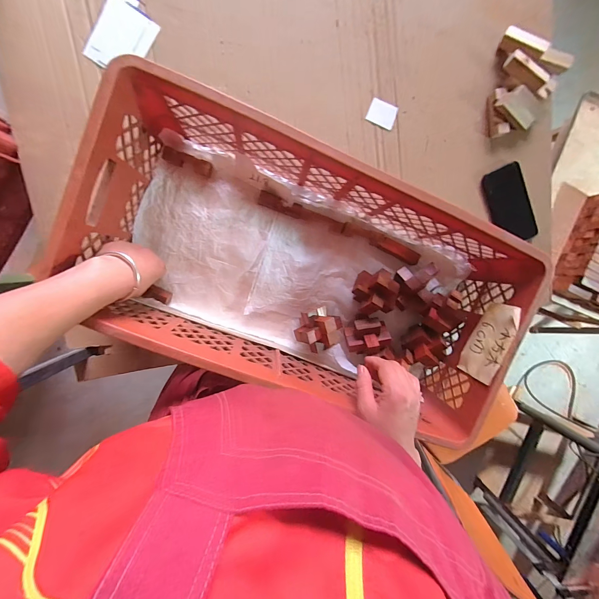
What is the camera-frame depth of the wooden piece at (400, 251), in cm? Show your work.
Edge pixels: (377, 240), (418, 262)
True size across the view ≈ 8.9 cm
Size in the image = √((418 − 377)² + (262 − 240)²) = 47 px
Focal length ≈ 280 px
Distance from the camera = focal length × true size / size in the image = 280 × 8.9 / 47 = 53.0 cm
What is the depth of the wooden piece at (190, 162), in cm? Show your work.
Edge pixels: (162, 152), (212, 172)
True size across the view ≈ 9.4 cm
Size in the image = √((212 − 162)² + (172 − 152)²) = 54 px
Distance from the camera = focal length × true size / size in the image = 280 × 9.4 / 54 = 48.7 cm
